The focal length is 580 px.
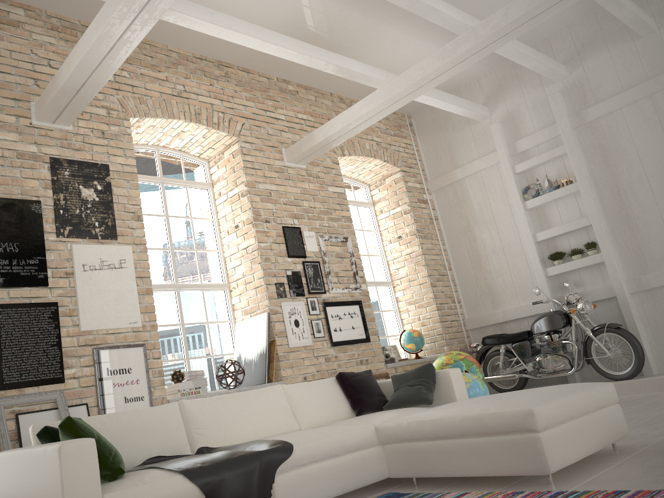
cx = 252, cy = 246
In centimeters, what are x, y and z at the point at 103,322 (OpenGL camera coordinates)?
(-131, -67, -510)

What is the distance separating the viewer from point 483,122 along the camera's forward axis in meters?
8.67

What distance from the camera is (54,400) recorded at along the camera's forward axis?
15.3 ft

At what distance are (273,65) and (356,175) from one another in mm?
2444

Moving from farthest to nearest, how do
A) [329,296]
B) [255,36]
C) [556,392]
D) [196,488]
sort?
[329,296] > [255,36] > [556,392] > [196,488]

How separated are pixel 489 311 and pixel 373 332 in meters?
2.28

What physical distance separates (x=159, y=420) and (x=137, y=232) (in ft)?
7.67

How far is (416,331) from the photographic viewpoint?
8.23m

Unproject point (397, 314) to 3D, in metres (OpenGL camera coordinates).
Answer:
(2.22, -1.06, -8.88)

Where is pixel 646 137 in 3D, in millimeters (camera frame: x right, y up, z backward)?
(4800, 1317, -7034)

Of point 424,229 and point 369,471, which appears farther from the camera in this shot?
point 424,229

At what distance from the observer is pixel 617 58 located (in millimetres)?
7304

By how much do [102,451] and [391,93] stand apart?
4.71 metres

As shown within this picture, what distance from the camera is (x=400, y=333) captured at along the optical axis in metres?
8.81

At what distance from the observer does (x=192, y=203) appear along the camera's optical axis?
7084 mm

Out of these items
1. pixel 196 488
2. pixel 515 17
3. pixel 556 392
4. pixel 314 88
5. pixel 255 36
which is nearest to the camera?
pixel 196 488

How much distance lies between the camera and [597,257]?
7.30 m

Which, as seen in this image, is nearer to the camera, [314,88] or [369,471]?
[369,471]

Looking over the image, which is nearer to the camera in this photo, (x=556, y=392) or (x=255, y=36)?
(x=556, y=392)

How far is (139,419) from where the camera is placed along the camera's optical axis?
3.68m

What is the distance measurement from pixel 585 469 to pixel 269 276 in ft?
12.4

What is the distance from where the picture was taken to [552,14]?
5.11 meters

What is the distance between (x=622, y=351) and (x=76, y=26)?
715cm
